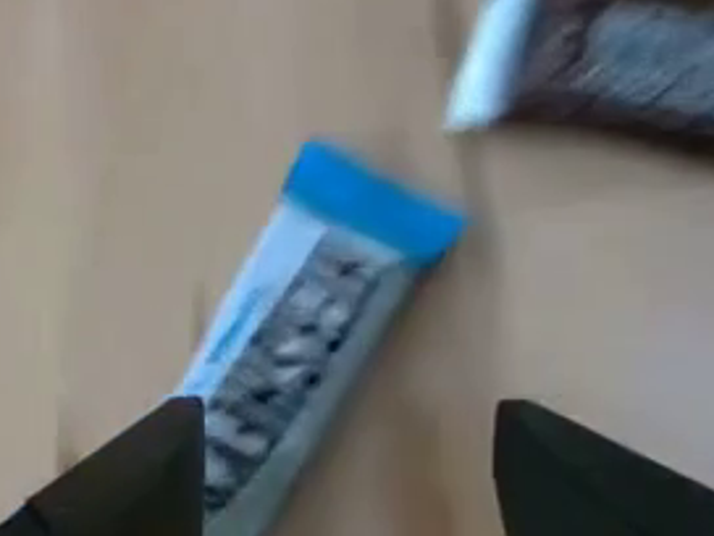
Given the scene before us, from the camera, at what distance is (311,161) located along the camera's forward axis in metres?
0.157

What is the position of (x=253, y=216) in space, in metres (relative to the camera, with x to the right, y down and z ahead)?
(-0.021, -0.010, 0.165)

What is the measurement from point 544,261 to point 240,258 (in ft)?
0.185

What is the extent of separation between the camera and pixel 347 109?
0.167 meters

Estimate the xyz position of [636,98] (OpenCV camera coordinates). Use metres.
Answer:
(0.046, -0.028, 0.146)

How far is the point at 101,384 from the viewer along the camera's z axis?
163 mm

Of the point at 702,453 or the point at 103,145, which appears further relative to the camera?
the point at 103,145

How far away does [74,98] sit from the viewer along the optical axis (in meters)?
0.182

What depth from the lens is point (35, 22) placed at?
189mm

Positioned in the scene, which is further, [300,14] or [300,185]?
[300,14]

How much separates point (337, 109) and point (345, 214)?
0.028 m

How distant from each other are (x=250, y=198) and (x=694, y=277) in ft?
0.264

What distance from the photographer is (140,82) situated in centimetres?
17.9

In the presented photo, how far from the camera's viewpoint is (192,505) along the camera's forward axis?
0.093 metres

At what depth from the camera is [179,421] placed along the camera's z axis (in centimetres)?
9.5

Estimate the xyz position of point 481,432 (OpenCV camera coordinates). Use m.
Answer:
(0.021, 0.028, 0.146)

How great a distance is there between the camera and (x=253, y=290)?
147 millimetres

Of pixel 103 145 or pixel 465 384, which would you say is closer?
pixel 465 384

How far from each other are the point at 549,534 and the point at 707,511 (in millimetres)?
18

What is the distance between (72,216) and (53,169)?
12 millimetres

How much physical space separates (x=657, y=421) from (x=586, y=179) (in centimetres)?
4.3
